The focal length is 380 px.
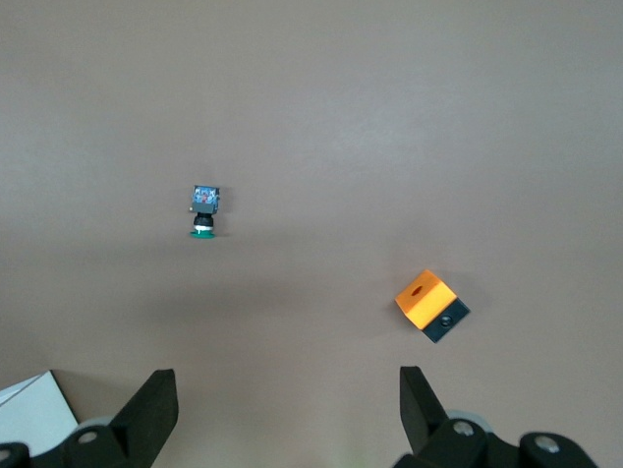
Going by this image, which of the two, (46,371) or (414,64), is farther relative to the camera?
(46,371)

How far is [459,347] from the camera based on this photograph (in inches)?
24.78

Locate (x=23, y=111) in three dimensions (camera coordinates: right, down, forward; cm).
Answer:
(-43.1, -18.3, 56.6)

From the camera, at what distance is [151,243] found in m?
0.600

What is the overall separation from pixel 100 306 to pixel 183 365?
0.541 feet

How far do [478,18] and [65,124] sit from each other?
0.629 meters

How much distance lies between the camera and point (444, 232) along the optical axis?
0.597 metres

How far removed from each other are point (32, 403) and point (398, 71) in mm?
744

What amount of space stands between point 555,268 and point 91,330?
76.3 centimetres

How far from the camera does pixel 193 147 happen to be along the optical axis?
57.6 cm

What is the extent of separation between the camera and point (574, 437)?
0.656 metres

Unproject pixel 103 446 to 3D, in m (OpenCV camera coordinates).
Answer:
(-0.055, 0.056, 0.100)

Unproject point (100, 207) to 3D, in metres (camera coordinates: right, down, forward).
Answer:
(-0.328, -0.040, 0.591)

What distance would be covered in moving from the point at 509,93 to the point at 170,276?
59.3 centimetres

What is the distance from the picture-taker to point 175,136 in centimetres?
57.3

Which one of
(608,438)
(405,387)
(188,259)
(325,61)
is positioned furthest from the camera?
(608,438)

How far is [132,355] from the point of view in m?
0.629

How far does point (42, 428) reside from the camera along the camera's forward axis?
0.576m

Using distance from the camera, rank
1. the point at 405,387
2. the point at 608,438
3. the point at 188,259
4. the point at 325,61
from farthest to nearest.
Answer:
1. the point at 608,438
2. the point at 188,259
3. the point at 325,61
4. the point at 405,387

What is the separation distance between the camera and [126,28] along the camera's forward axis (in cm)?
54.8

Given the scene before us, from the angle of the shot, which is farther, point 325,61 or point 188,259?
point 188,259

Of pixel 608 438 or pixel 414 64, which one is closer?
pixel 414 64

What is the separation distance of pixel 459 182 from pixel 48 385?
2.406 feet
